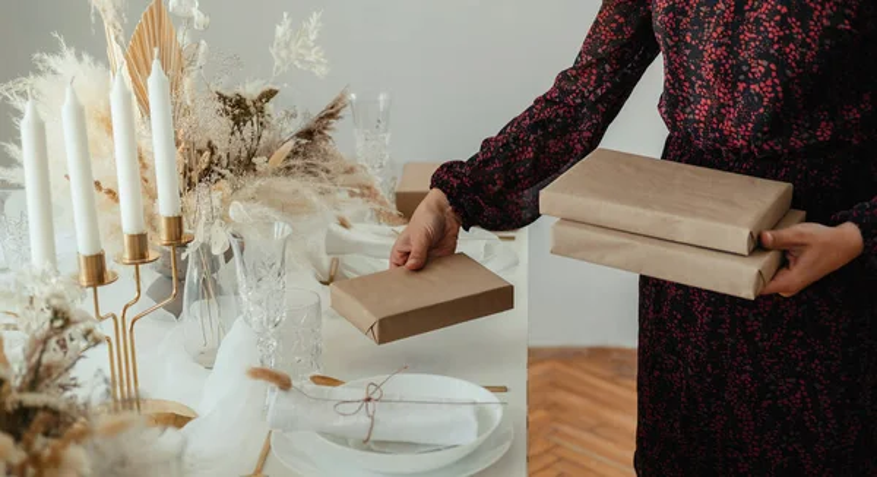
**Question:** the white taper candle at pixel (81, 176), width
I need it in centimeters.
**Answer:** Around 2.4 cm, I'd say.

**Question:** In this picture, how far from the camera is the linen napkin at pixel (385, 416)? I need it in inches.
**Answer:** Roughly 75.9 in.

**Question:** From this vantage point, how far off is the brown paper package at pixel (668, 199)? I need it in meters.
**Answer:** Around 2.039 m.

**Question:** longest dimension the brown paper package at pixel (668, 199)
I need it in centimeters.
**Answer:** It's 30.8 cm long.

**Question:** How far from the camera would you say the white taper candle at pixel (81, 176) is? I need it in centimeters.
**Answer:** Close to 177.1 cm.

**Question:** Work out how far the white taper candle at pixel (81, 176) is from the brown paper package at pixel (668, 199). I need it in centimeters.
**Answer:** ~73.9 cm

